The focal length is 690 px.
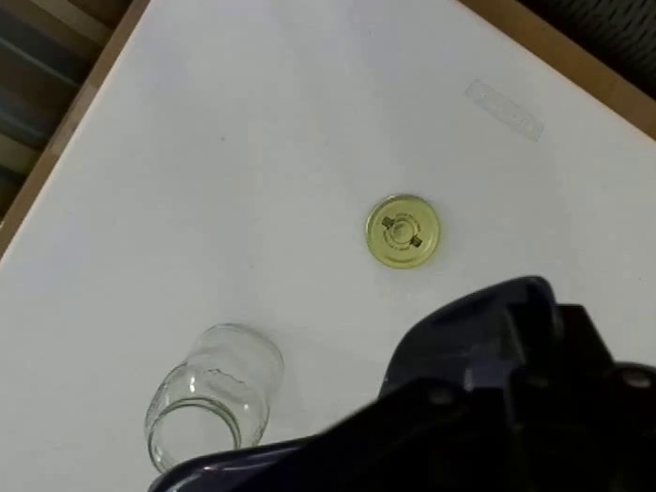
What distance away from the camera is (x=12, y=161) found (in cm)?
68.7

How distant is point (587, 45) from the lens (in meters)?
0.673

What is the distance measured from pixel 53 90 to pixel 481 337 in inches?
24.10

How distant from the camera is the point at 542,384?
0.396 feet

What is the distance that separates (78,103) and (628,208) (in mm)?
502

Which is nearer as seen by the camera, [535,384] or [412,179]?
[535,384]

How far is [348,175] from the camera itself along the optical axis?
620mm

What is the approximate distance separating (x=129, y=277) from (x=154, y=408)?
0.563ft

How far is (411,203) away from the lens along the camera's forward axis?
0.613 m

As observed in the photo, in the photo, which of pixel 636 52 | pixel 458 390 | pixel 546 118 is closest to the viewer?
pixel 458 390

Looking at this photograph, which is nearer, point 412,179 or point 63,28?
point 412,179

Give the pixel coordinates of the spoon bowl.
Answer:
(441, 350)

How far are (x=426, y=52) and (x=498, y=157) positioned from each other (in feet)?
0.368

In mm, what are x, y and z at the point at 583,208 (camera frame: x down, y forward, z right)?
(-35, 617, 237)

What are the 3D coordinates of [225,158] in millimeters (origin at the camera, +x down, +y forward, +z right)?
(-76, 622, -87)

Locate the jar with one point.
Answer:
(227, 382)

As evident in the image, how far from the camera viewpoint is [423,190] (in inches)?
24.37

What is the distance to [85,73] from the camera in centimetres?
68.4

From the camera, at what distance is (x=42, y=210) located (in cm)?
63.9
